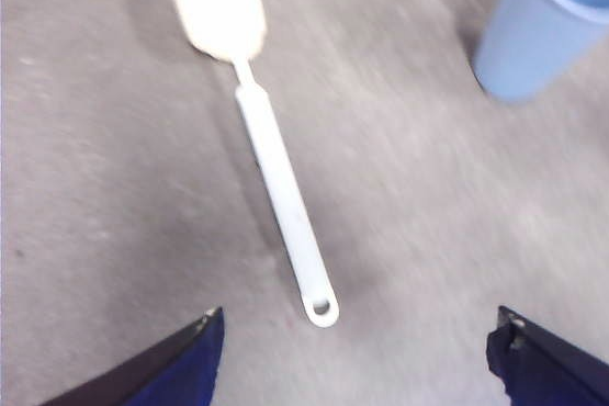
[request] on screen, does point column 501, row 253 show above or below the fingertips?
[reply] Above.
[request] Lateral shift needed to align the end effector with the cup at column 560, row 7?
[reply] Right: 11.8 cm.
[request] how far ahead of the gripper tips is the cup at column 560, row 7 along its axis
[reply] 21.8 cm.
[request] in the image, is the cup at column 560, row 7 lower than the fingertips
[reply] No.
